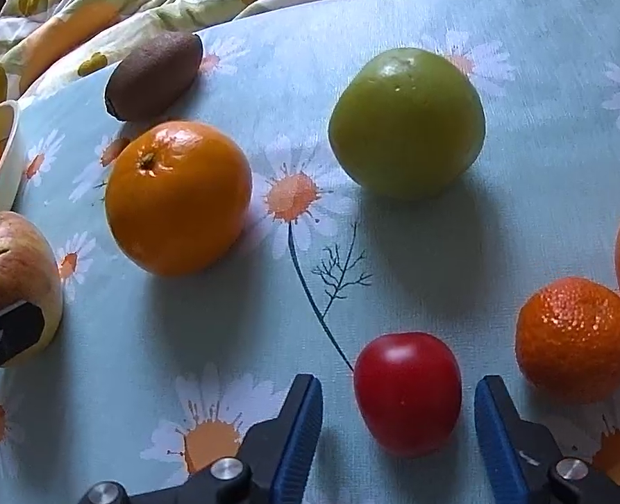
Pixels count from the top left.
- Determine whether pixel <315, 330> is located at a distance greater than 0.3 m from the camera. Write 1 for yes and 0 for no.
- 0
